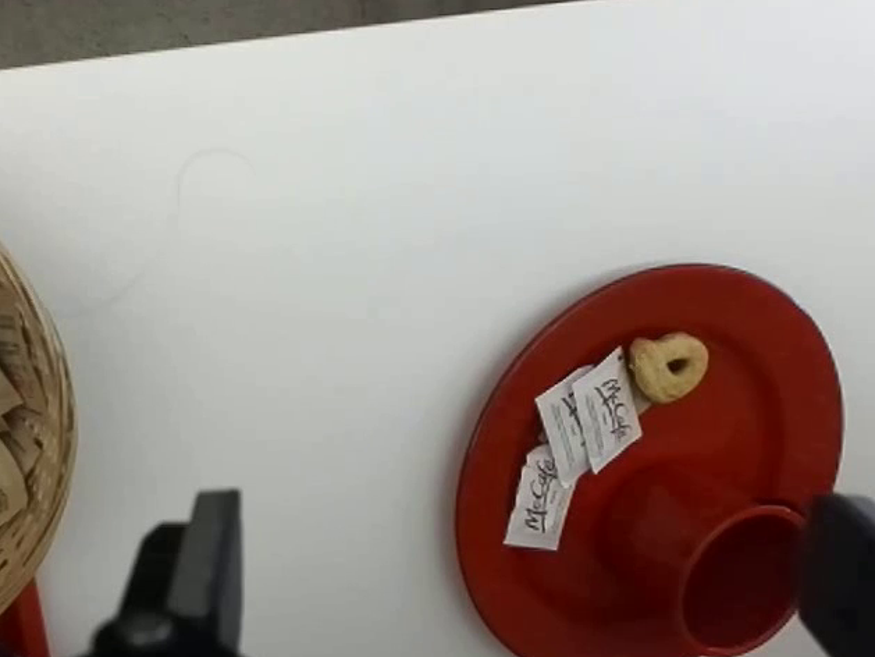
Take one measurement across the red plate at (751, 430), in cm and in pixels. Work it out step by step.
Physical span ≈ 26.0 cm
Edge pixels: (498, 636), (781, 292)
Span in the image = √((781 − 498)² + (636 − 292)²) = 445 px
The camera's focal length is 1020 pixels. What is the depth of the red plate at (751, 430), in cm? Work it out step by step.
Distance from the camera = focal length × physical span / span in the image = 1020 × 26.0 / 445 = 59.6 cm
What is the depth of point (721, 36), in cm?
55.3
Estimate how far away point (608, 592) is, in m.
0.628
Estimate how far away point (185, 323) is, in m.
0.517
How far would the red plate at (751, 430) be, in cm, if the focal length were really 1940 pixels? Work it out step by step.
Distance from the camera = focal length × physical span / span in the image = 1940 × 26.0 / 445 = 113.3 cm
